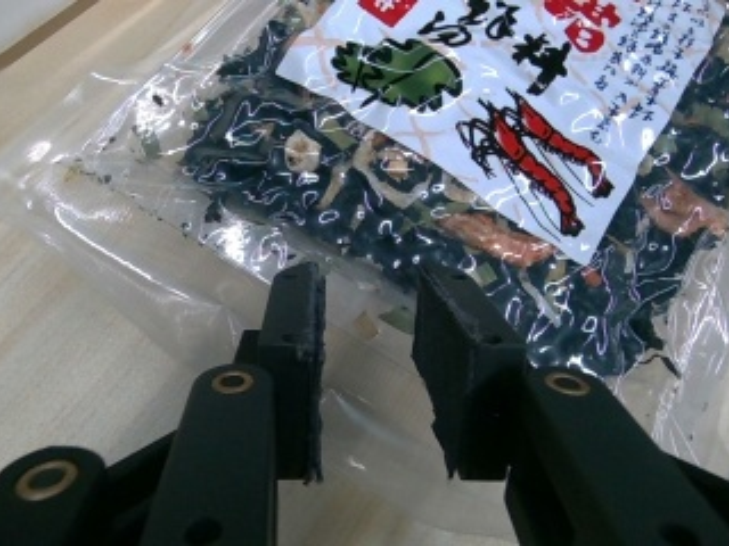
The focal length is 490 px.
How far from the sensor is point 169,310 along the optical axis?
0.407 feet

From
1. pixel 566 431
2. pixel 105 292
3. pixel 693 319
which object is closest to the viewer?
pixel 566 431

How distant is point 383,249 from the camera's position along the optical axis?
0.414 feet

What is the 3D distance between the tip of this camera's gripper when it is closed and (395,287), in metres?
0.016

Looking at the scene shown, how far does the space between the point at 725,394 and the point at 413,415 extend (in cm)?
8.4

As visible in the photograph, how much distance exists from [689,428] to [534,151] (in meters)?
0.082

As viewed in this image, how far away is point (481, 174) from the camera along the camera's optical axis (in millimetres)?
132

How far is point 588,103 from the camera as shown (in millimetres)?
146

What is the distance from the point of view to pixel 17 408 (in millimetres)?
110

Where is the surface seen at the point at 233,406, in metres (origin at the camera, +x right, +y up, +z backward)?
(-0.017, -0.017, -0.063)

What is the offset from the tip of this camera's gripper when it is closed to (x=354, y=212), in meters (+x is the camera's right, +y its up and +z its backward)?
(-0.004, 0.022, -0.015)

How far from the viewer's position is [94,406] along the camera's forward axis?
4.46 inches

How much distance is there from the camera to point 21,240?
125 millimetres

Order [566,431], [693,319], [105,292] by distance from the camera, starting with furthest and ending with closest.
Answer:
[693,319]
[105,292]
[566,431]

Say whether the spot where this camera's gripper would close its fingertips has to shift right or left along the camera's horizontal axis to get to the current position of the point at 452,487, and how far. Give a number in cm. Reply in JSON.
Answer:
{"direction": "right", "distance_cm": 1.9}

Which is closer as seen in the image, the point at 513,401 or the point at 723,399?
the point at 513,401

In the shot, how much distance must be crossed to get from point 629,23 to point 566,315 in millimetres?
100

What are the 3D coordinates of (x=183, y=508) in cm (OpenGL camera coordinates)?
(-1.8, -2.4, -4.8)

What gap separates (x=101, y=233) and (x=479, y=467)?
11.1cm

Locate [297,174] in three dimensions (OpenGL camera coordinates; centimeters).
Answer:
(-1.8, 2.6, -13.0)

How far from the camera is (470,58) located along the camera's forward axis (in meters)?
0.144

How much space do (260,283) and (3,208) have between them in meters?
0.075

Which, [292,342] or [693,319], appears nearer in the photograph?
[292,342]

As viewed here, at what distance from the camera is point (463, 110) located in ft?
0.452

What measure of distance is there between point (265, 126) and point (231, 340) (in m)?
0.059

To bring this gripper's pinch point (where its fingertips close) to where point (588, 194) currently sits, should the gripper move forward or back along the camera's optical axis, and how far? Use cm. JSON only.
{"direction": "forward", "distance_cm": 2.2}

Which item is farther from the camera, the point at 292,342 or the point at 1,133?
the point at 1,133
